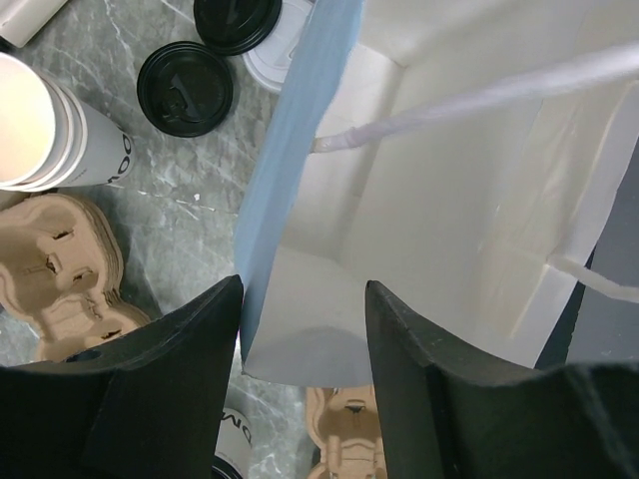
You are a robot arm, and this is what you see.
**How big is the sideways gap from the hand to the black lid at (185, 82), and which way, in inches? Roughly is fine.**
left: 5 in

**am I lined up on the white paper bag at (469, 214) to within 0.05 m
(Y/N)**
N

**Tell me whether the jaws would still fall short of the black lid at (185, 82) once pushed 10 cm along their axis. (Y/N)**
Y

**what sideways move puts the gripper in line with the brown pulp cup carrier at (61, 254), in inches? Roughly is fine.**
left: 10 in

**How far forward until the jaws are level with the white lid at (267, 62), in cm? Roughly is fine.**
about 28 cm

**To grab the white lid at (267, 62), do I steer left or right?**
left

